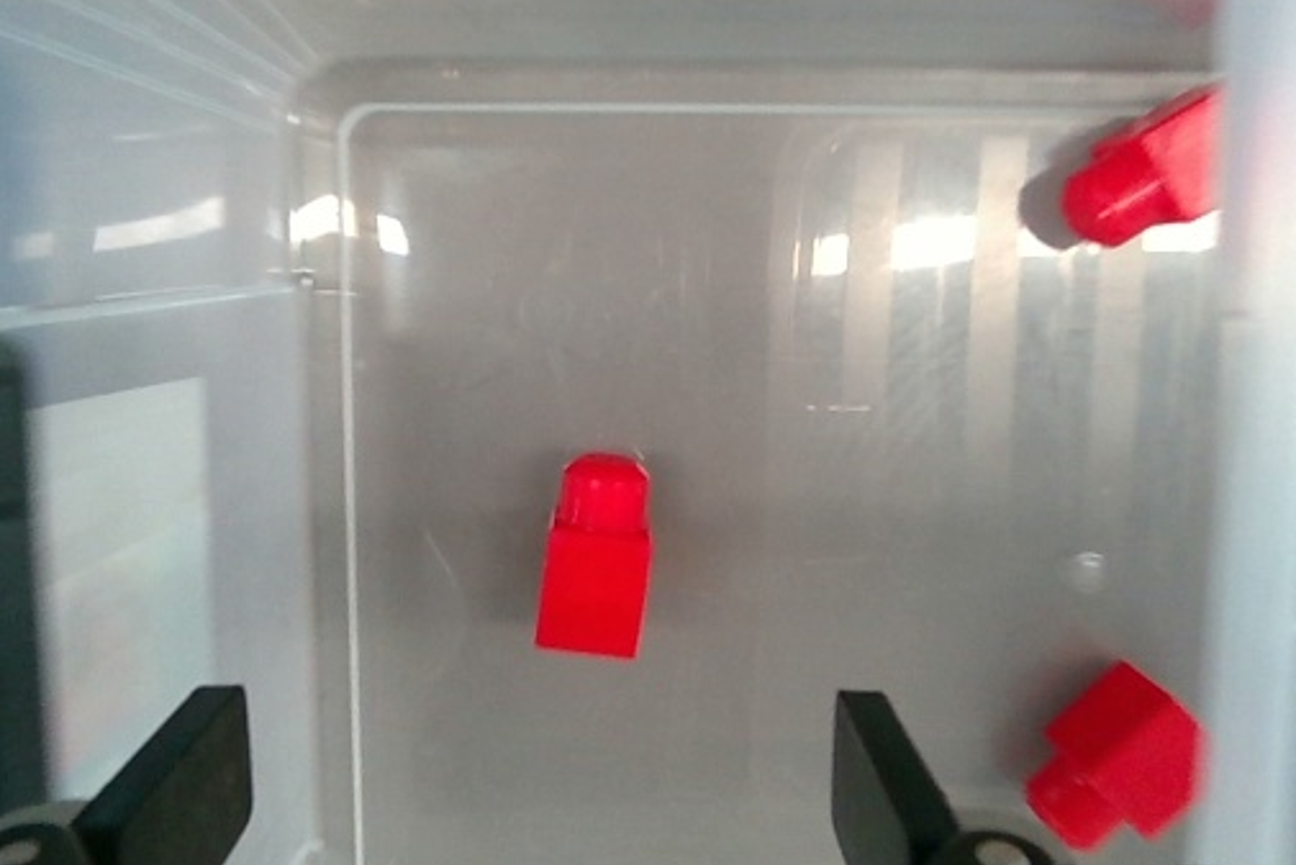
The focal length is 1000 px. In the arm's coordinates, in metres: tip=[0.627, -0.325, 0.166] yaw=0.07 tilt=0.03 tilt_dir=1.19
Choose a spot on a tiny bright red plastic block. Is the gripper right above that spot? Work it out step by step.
Tiny bright red plastic block: at (596, 558)
Where the gripper would land: (564, 555)
Offset right in the image: about 0.010 m
Offset up in the image: about -0.001 m
Image right, in the arm's axes = (cos(yaw), sin(yaw)) = (cos(0.07), sin(0.07)) = (0.998, 0.070)
Image up, in the arm's axes = (-sin(yaw), cos(yaw)) = (-0.070, 0.998)
Move = offset right * image right + offset up * image up = 0.010 * (0.998, 0.070) + (-0.001) * (-0.070, 0.998) = (0.010, 0.000) m
New position = tip + move = (0.627, -0.325) + (0.010, 0.000) = (0.637, -0.325) m
Length of the move = sqrt(0.010^2 + 0.000^2) = 0.010 m
Lined up (within 0.02 m)? 0.010 < 0.02, so yes
